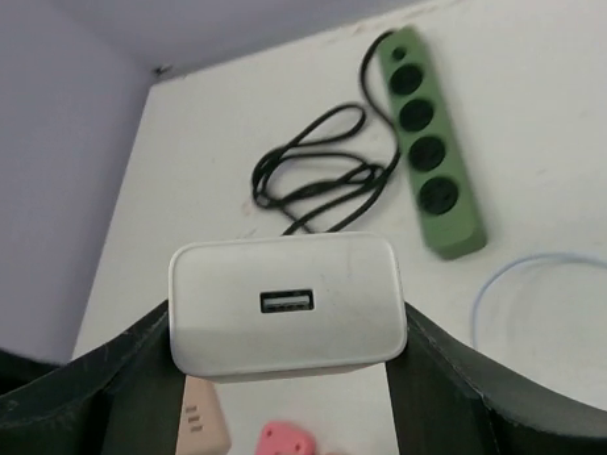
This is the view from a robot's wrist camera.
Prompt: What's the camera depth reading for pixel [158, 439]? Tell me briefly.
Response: The z-distance from the camera to pixel [158, 439] is 0.105 m.

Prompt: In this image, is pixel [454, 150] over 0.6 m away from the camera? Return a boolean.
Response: False

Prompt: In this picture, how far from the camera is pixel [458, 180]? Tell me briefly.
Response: Pixel [458, 180] is at a depth of 0.441 m.

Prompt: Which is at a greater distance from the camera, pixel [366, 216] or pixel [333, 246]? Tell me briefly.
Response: Of pixel [366, 216] and pixel [333, 246], the more remote from the camera is pixel [366, 216].

